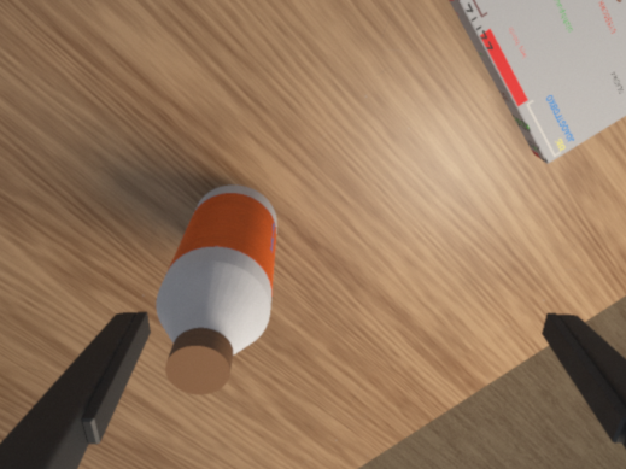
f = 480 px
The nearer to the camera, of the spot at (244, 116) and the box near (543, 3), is the box near (543, 3).
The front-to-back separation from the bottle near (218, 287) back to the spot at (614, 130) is 9.2cm.
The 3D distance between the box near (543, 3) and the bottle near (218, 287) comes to 25.3cm.
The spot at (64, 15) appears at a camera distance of 29.5cm.
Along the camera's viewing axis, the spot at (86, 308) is 40.0cm out.
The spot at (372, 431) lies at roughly 47.8cm from the camera.
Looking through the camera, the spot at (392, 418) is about 47.1cm away.
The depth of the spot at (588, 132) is 31.8cm.
